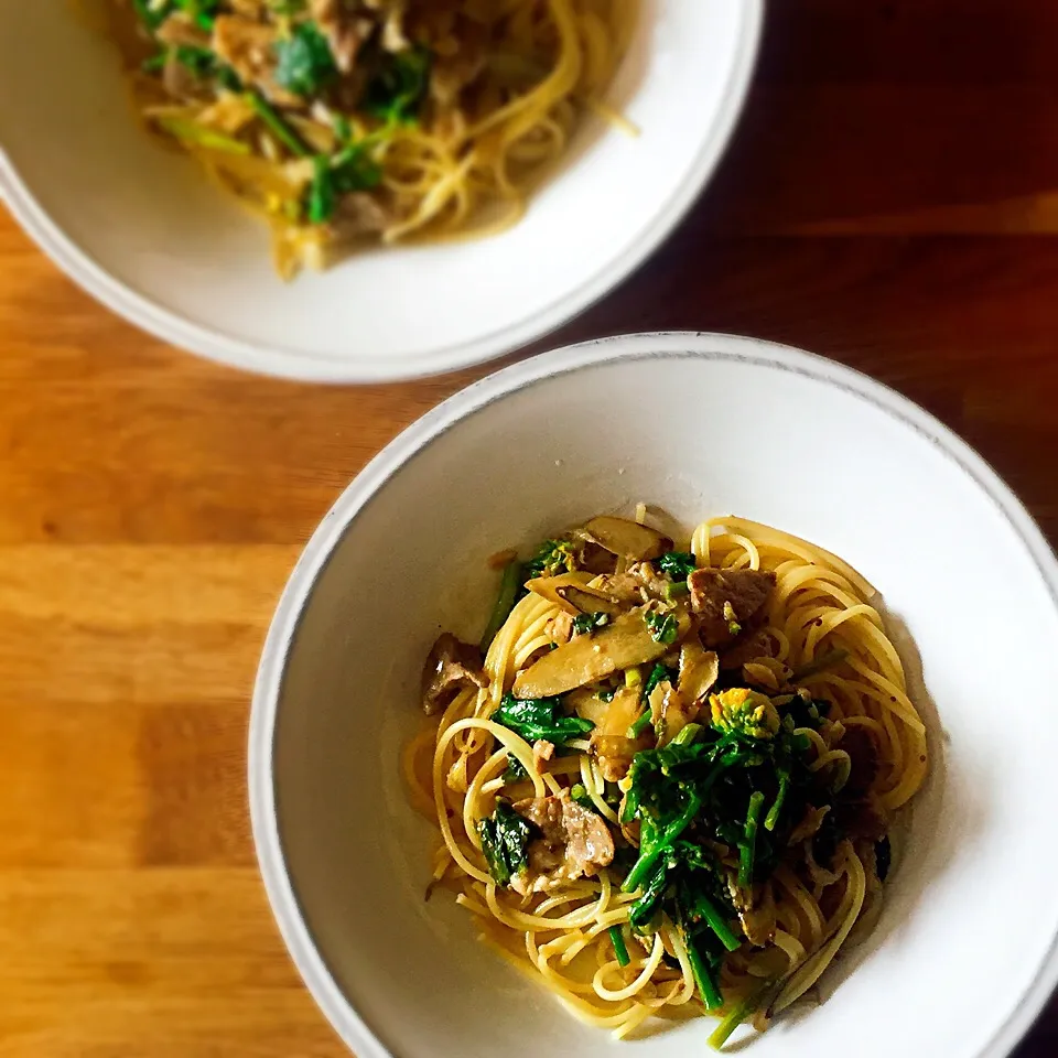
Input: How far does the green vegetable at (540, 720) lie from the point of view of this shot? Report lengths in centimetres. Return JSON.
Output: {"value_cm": 40.3}
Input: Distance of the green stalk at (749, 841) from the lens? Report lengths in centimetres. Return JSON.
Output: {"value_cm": 37.9}
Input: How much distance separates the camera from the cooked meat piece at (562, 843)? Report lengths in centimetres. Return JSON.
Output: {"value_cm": 39.9}
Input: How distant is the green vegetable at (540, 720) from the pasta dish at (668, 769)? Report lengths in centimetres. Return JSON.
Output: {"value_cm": 4.1}
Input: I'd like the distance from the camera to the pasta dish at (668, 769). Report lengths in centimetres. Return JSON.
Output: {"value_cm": 37.7}
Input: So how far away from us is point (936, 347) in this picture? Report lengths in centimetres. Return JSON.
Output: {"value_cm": 41.2}
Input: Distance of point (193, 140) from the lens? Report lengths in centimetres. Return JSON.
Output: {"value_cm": 39.0}
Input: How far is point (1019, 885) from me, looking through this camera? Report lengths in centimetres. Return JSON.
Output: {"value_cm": 36.3}
